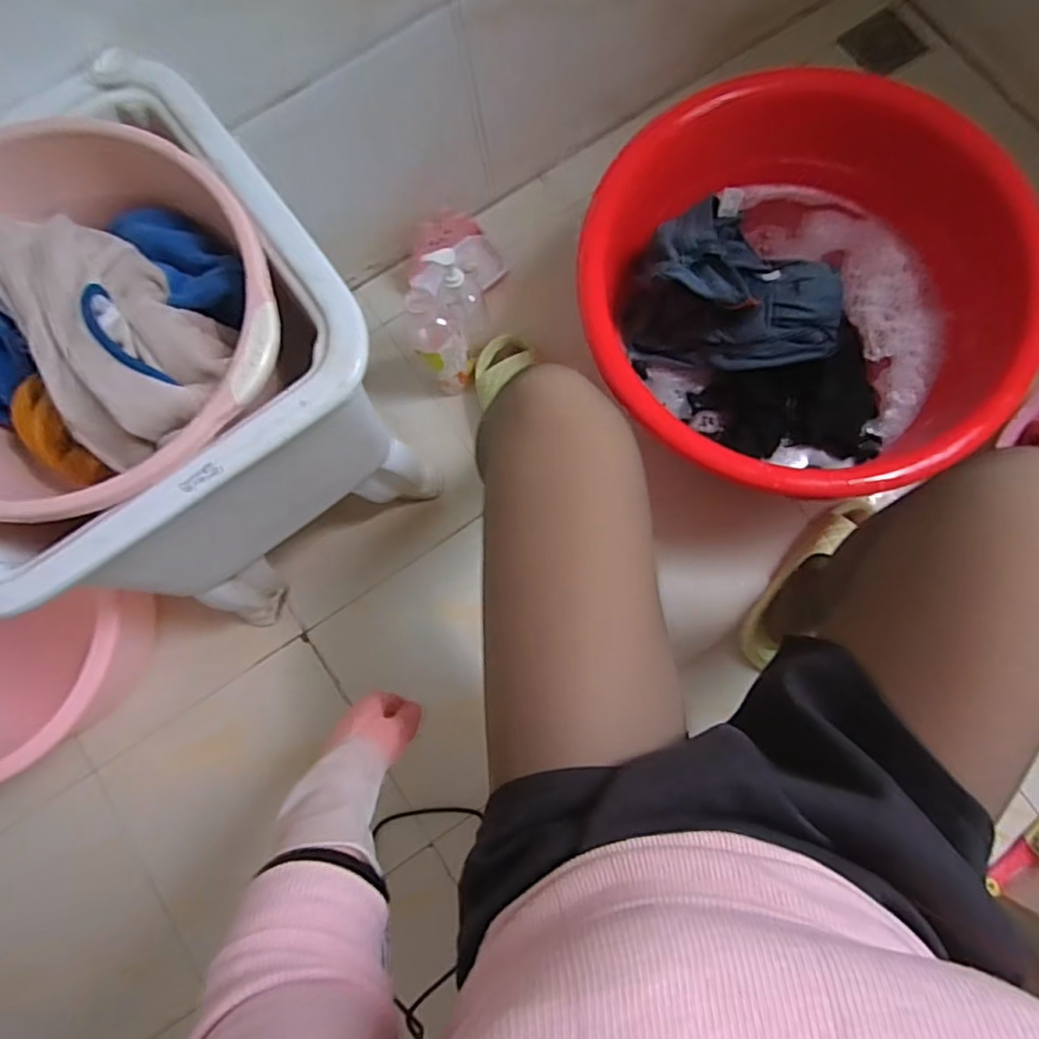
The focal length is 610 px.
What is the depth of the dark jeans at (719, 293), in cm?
77.1
